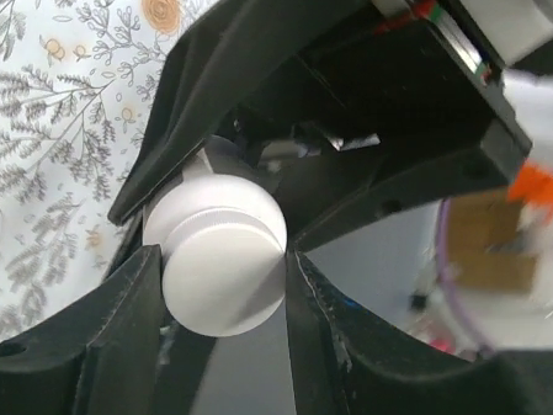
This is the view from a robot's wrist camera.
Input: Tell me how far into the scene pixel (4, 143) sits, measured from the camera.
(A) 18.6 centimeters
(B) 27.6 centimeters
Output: (B) 27.6 centimeters
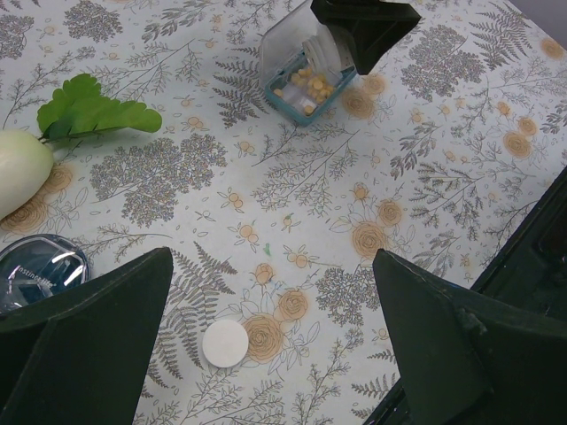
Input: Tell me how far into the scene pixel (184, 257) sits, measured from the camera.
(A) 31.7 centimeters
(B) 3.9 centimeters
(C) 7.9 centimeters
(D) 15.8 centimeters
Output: (A) 31.7 centimeters
